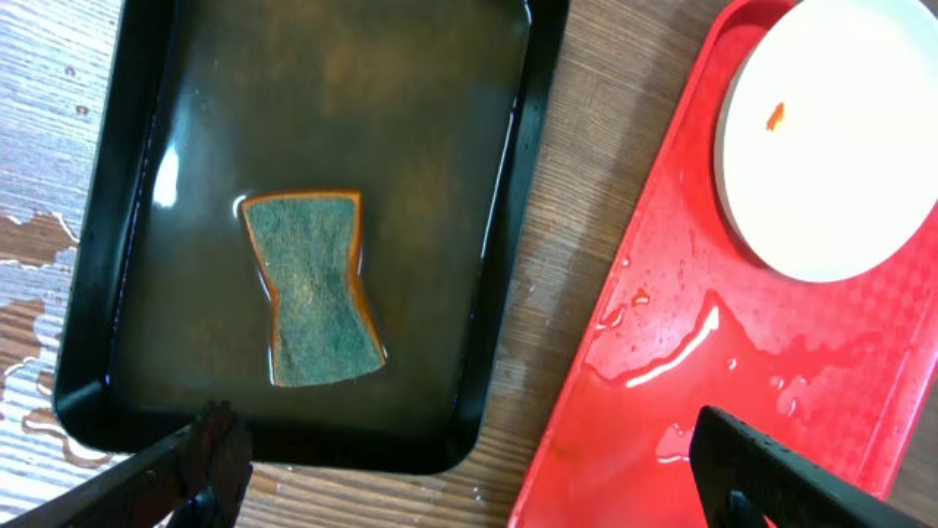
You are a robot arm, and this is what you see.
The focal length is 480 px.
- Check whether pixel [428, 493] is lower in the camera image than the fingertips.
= yes
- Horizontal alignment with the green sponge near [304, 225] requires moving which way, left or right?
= left
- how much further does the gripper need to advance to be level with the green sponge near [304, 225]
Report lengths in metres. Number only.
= 0.137
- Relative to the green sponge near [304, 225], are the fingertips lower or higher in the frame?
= lower
